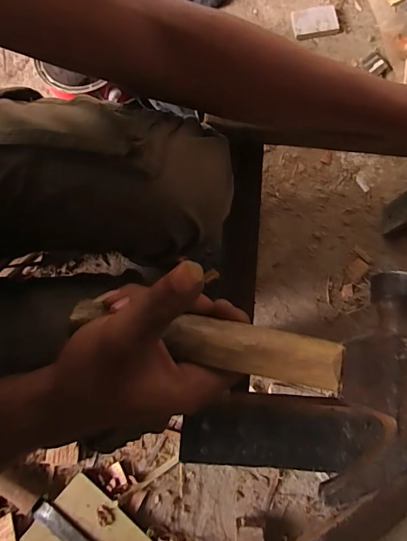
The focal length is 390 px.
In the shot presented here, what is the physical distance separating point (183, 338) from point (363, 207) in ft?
2.099

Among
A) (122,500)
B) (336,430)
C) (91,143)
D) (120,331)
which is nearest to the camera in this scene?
(120,331)

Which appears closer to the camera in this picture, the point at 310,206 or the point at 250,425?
the point at 250,425

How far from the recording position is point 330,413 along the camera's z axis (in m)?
0.350

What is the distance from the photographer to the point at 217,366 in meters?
0.235

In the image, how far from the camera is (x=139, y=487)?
0.725 meters

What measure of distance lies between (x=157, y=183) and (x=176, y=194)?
0.050 ft

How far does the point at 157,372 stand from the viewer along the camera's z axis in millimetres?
226

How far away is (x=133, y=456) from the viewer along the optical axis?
0.740 metres

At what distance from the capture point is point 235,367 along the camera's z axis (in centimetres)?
23.2

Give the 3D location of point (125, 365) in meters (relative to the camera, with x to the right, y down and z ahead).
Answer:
(-0.039, 0.048, 0.214)

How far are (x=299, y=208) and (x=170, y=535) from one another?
62.1cm

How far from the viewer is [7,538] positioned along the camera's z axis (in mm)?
724

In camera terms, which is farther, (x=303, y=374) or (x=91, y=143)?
(x=91, y=143)

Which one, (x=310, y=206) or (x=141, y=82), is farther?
(x=310, y=206)

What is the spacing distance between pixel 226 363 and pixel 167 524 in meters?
0.618

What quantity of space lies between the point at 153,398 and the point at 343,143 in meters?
0.309

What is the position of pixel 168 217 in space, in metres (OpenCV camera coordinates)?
(-0.024, -0.039, 0.283)

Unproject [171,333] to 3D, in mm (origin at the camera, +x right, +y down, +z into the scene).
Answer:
(-17, 37, 240)

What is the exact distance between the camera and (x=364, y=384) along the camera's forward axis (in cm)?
20.8

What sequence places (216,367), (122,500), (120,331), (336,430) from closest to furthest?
(120,331) < (216,367) < (336,430) < (122,500)

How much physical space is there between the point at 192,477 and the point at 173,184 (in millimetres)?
618

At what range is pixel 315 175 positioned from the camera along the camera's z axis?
0.766 meters
